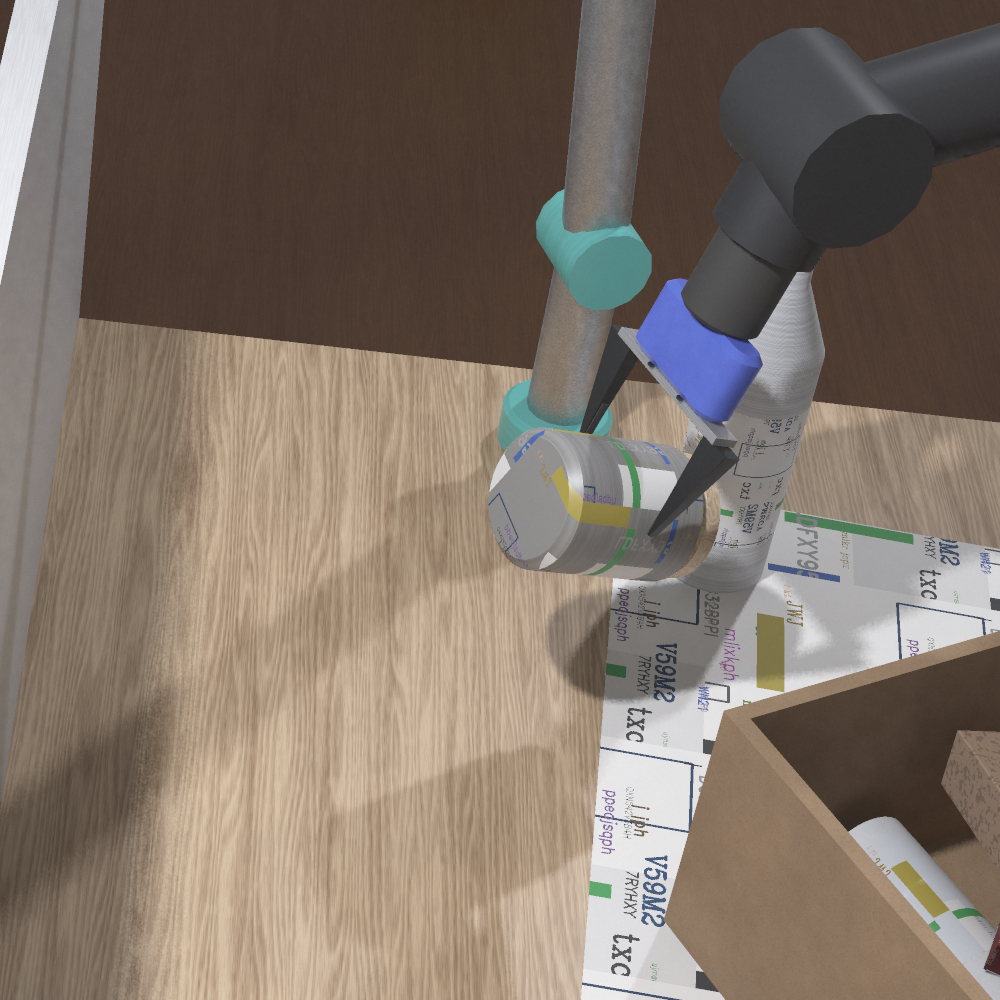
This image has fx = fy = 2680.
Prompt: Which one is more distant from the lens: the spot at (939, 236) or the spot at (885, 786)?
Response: The spot at (939, 236).

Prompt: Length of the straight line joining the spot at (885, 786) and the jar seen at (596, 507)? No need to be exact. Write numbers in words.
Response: Twenty-five centimetres.

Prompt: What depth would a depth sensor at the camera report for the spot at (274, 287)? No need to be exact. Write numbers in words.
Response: Three hundred sixty-eight centimetres.

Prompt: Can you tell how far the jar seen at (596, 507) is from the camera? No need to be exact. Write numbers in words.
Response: One hundred fifty-eight centimetres.

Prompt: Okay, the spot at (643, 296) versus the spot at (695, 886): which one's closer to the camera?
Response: The spot at (695, 886).

